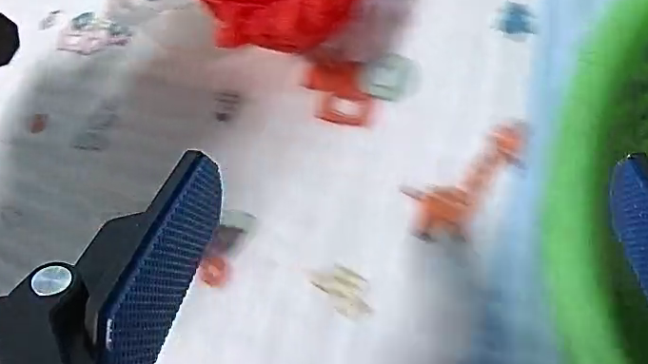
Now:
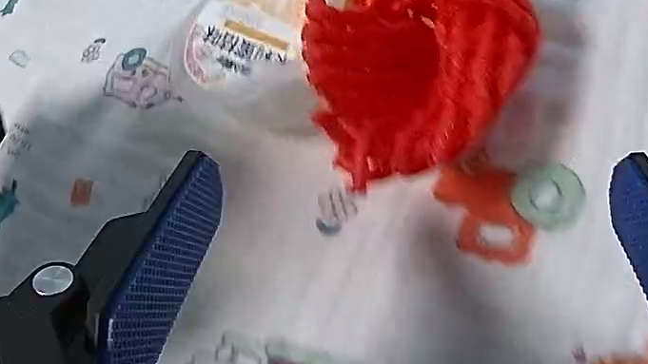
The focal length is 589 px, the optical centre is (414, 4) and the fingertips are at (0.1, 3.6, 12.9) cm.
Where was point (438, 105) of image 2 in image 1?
out of view
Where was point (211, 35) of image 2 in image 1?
out of view
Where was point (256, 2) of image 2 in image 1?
out of view
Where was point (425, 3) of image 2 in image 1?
out of view
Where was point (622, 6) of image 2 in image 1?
out of view
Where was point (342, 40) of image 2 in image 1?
out of view
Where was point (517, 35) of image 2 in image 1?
out of view
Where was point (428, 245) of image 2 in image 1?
[294, 118]
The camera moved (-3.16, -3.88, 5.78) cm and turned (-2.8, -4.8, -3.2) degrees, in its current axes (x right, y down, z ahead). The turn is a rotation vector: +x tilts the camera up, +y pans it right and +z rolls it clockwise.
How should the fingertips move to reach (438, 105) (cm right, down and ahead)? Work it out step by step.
In image 1: out of view, so can't triangulate
Depth: about 14.4 cm
Right of the camera = (x - centre x) * depth / focal length = (438 - 414) * 14.4 / 589 = 0.6 cm
Down from the camera = (y - centre y) * depth / focal length = (105 - 4) * 14.4 / 589 = 2.5 cm
Offset = (right, down, depth) - fingertips = (0.6, 2.5, 14.4) - (0.1, 3.6, 12.9) = (0.5, -1.1, 1.5) cm
Between the fingers? no
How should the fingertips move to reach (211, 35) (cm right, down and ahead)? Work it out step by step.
In image 1: out of view, so can't triangulate
Depth: about 18.9 cm
Right of the camera: about -6.8 cm
Down from the camera: about 1.1 cm
Offset = (right, down, depth) - fingertips = (-6.8, 1.1, 18.9) - (0.1, 3.6, 12.9) = (-6.9, -2.5, 6.0) cm
Between the fingers? no
